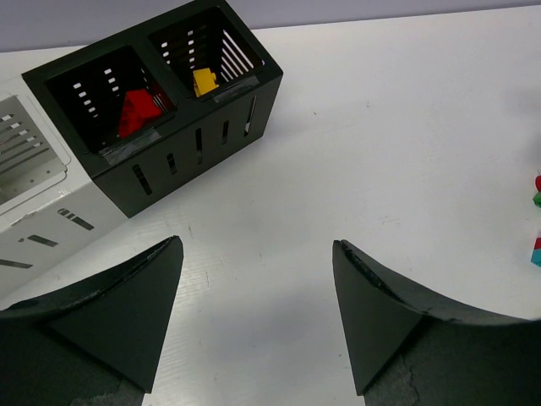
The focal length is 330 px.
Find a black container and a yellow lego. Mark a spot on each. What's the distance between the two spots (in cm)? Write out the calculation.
Black container: pixel (79, 88), depth ≈ 28.8 cm
Yellow lego: pixel (204, 76), depth ≈ 36.8 cm
Gap in the image plane ≈ 10.2 cm
Depth gap = 36.8 - 28.8 = 8.0 cm
Total distance = √(gap in the image plane² + depth gap²) = √(10.2² + 8.0²) = 13.0 cm
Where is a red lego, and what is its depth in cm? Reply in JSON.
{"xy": [139, 110], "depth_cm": 31.1}
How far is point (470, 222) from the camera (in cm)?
44.3
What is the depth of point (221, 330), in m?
0.35
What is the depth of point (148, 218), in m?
0.37
